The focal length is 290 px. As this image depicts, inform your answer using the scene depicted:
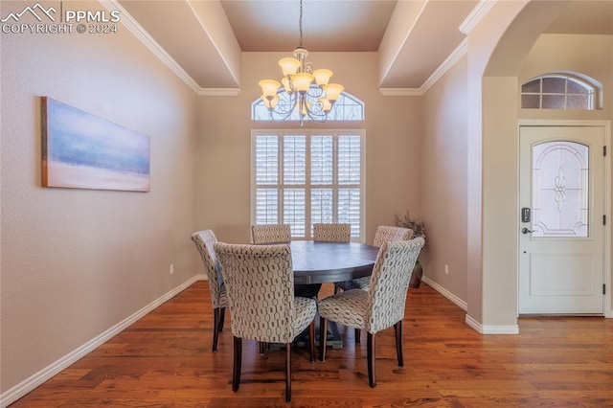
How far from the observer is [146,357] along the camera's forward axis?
2256 mm

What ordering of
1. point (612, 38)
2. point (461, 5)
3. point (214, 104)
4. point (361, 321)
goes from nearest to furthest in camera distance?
point (361, 321) < point (461, 5) < point (612, 38) < point (214, 104)

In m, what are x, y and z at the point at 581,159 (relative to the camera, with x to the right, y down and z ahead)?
(2.87, -0.46, 2.97)

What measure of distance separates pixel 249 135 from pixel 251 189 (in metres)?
0.85

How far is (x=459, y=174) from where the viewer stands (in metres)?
3.34

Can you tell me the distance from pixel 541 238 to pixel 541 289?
0.54 metres

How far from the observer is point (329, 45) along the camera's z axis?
4.29 m

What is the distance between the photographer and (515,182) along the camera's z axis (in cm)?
260

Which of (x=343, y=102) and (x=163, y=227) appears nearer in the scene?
(x=163, y=227)

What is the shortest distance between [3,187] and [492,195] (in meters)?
3.61

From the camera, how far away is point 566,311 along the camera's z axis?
300 cm

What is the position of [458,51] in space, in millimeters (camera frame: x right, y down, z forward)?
(1747, -1758, 3281)

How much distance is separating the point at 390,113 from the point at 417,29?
1.66 metres

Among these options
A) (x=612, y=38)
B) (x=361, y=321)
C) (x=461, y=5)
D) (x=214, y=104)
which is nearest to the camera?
(x=361, y=321)

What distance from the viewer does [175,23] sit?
9.14ft

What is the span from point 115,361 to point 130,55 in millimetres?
2768

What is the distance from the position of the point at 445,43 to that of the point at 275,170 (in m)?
2.75

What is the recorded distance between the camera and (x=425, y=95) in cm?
435

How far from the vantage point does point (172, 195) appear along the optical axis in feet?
12.2

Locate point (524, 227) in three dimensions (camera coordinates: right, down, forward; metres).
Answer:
(2.26, 0.24, 2.96)

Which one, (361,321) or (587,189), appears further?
(587,189)

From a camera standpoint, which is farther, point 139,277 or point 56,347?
point 139,277

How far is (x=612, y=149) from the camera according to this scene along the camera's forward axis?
293cm
